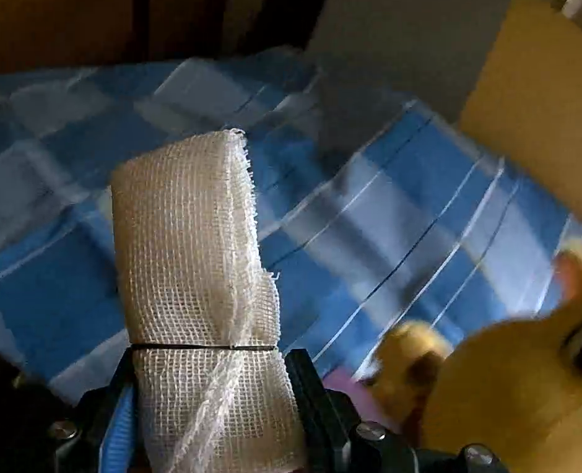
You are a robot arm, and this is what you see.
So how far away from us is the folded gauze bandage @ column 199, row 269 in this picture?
102 millimeters.
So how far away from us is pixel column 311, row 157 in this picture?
496 millimeters.
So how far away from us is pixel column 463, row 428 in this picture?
129 millimeters.
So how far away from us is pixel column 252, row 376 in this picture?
98 millimeters.
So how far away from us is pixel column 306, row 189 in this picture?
462 millimeters.
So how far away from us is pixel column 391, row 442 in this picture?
79 millimeters.
